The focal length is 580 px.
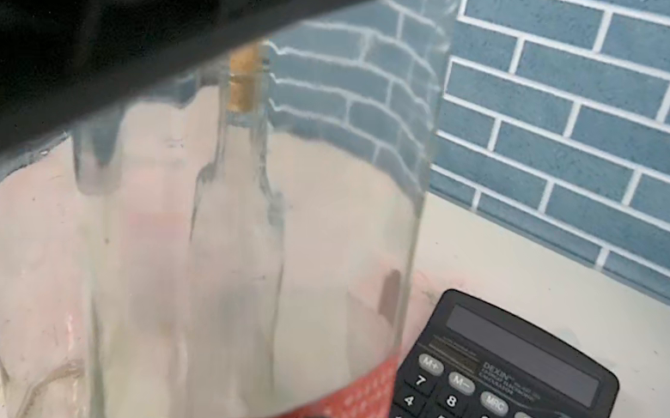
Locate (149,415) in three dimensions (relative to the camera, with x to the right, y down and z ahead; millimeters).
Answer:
(-33, 34, 103)

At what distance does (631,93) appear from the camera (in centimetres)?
56.6

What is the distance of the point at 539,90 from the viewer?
0.608 meters

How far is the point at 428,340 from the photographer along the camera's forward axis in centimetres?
46.7

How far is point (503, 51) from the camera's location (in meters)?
0.610

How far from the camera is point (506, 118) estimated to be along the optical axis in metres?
0.638

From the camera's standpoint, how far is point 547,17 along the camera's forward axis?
57.3 centimetres

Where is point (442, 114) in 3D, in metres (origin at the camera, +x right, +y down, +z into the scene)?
(0.115, -0.101, 0.678)

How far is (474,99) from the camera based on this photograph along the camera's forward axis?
25.52 inches

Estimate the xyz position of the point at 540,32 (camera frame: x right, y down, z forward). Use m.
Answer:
(0.190, -0.160, 0.583)

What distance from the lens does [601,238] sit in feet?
2.086

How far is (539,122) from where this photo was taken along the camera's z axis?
2.034 ft
